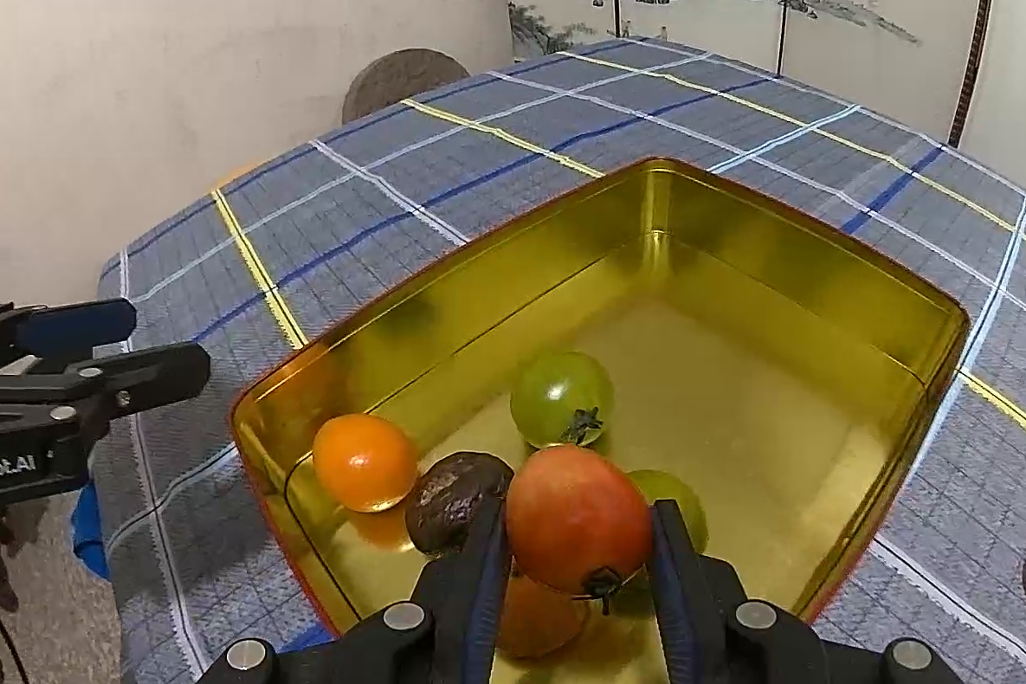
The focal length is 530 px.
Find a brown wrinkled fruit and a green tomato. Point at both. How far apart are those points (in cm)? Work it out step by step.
Brown wrinkled fruit: at (454, 501), depth ≈ 15.5 cm
Green tomato: at (563, 397), depth ≈ 17.9 cm
Offset in the image plane ≈ 4.5 cm
Depth offset = 17.9 - 15.5 = 2.4 cm
Distance = sqrt(offset in the image plane^2 + depth offset^2) = sqrt(4.5^2 + 2.4^2) = 5.1 cm
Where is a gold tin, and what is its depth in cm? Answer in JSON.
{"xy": [796, 241], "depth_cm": 22.6}
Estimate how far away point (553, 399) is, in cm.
18.0
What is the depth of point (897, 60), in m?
0.664
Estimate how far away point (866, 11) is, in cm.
67.3
